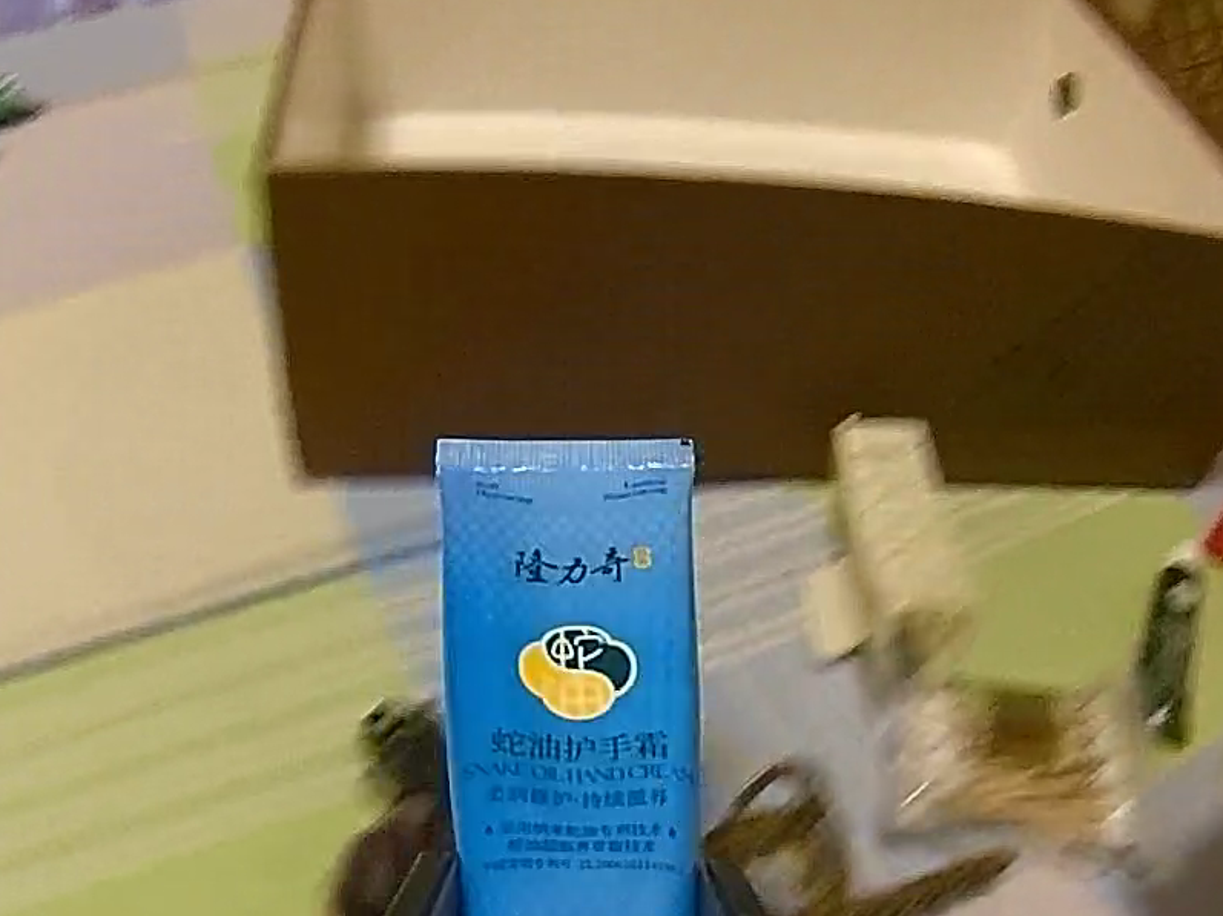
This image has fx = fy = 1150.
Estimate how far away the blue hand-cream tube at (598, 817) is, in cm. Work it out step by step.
True span ~ 3.0 cm
Edge pixels: (452, 819), (699, 816)
Span in the image = sqrt((699 - 452)**2 + (819 - 816)**2) = 247 px
Depth = focal length * true span / span in the image = 1150 * 3.0 / 247 = 14.0 cm
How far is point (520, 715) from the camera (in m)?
0.139
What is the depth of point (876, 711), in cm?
32.4
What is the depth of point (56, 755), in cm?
29.0
